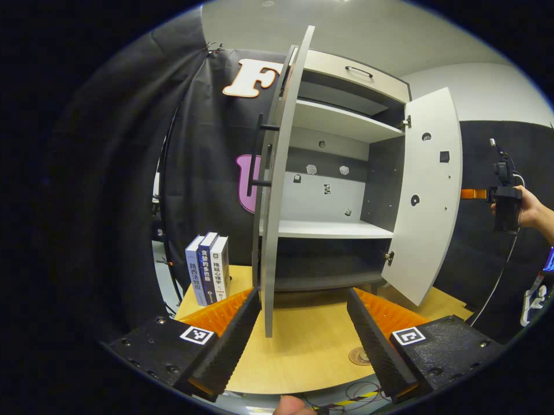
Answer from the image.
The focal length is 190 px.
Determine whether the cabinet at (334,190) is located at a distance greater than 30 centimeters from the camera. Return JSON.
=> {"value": true}
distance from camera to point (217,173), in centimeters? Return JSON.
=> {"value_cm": 75.9}
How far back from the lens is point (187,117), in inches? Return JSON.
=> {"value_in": 26.2}
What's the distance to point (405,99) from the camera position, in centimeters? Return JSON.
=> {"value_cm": 47.1}
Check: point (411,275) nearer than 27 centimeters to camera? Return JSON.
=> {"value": false}
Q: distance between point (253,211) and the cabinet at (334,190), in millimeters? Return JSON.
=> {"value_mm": 380}
